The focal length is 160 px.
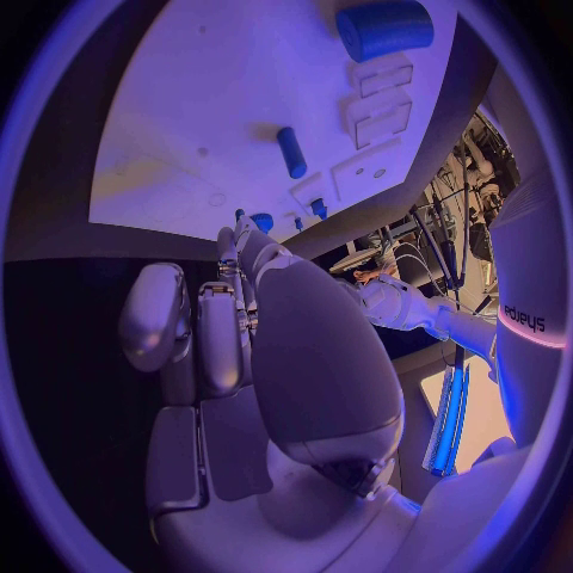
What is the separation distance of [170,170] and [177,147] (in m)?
0.025

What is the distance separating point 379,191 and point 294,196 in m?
0.212

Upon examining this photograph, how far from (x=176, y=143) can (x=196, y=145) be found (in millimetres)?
18

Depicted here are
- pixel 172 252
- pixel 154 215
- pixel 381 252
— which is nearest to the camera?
pixel 154 215

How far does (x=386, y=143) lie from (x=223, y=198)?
229mm

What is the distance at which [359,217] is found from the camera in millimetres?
438

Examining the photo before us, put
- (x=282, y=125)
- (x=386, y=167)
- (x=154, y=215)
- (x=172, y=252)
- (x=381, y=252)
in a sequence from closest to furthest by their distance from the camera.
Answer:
(x=282, y=125) < (x=154, y=215) < (x=386, y=167) < (x=172, y=252) < (x=381, y=252)

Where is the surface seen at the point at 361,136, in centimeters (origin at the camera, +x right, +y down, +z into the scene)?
(8.2, -12.4, 12.8)

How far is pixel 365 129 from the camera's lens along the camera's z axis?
120 mm

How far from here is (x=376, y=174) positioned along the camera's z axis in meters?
0.225

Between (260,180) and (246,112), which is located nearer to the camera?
(246,112)

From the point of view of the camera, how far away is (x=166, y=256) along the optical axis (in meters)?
0.260

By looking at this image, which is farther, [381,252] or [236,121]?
[381,252]

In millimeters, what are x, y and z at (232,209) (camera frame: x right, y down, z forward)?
(-73, -90, 220)

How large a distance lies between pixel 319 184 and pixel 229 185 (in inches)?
5.32

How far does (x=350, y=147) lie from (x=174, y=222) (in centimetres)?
24.8

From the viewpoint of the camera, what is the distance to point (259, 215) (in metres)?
0.256

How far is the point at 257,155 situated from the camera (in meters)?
0.147

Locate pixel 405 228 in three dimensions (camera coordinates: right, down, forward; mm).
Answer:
(1064, -394, 1113)

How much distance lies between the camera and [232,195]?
0.191 metres

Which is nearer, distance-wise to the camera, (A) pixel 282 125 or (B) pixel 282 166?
(A) pixel 282 125

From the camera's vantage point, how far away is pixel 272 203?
0.242 metres

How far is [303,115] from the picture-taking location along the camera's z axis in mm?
116
